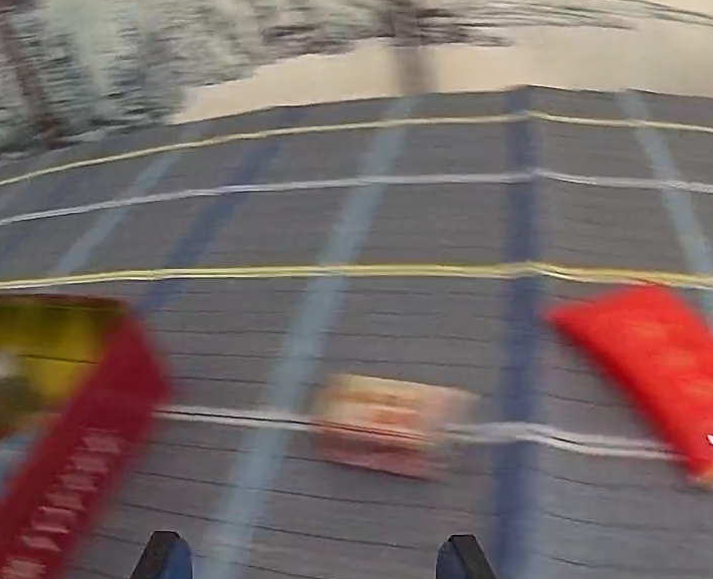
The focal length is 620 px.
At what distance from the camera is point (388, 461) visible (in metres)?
0.220

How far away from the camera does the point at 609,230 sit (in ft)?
1.096

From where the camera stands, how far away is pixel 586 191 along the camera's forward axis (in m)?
0.373

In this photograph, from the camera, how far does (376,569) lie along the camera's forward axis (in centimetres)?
19.3

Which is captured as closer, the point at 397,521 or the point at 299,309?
the point at 397,521

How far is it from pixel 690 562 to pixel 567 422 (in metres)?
0.075

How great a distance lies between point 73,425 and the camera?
0.710ft

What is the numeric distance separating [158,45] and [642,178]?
0.573 m

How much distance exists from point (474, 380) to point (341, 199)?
7.53 inches

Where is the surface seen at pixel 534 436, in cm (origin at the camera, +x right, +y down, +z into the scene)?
(7.0, 5.5, 22.8)

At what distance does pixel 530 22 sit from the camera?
1.999 feet

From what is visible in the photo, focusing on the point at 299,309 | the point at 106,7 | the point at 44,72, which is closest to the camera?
the point at 299,309

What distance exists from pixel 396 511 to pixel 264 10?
61.1cm

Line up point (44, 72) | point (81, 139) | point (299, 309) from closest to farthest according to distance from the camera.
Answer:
point (299, 309), point (44, 72), point (81, 139)

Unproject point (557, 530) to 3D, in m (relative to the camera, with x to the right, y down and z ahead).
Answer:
(0.071, 0.080, 0.193)

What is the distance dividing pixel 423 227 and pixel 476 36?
380mm

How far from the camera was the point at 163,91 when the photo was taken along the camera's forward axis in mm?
730

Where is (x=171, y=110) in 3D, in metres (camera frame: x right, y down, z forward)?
(-0.231, -0.235, 0.746)

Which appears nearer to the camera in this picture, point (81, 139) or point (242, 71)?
point (242, 71)

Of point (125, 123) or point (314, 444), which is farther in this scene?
point (125, 123)

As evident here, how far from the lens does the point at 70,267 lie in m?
0.412

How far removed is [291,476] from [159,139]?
46.6 centimetres

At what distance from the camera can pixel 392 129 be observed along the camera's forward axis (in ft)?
1.634
